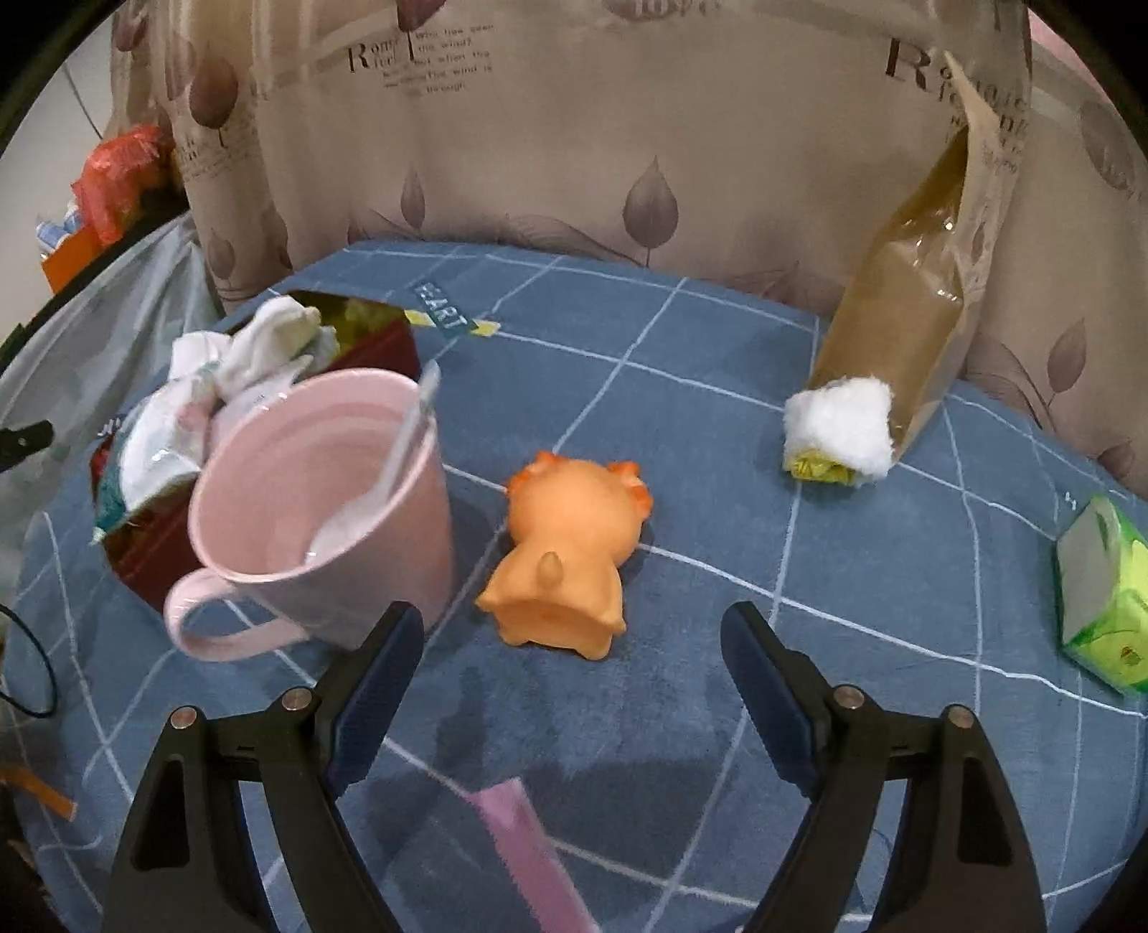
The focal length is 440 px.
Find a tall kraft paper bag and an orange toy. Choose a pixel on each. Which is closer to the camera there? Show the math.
Tall kraft paper bag: at (898, 338), depth ≈ 17.5 cm
Orange toy: at (575, 513), depth ≈ 15.4 cm
Depths: 15.4 < 17.5
Closer to the camera: orange toy
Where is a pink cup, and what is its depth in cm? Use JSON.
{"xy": [313, 451], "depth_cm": 16.6}
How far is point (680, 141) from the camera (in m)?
0.283
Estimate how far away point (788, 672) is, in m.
0.077
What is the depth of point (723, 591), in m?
0.176
